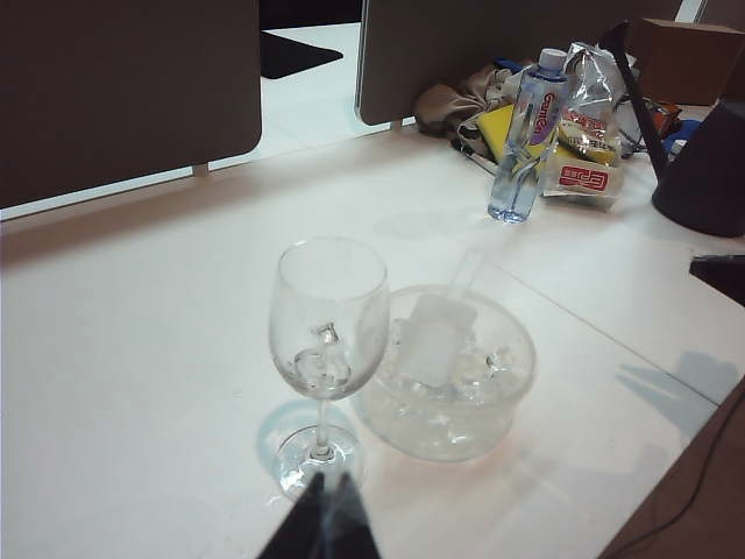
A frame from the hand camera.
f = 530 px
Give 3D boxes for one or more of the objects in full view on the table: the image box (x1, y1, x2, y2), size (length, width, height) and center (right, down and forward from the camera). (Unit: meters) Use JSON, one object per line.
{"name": "clear wine glass", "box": [269, 238, 389, 498], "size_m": [0.070, 0.067, 0.197], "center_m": [-0.034, 0.074, 0.369]}

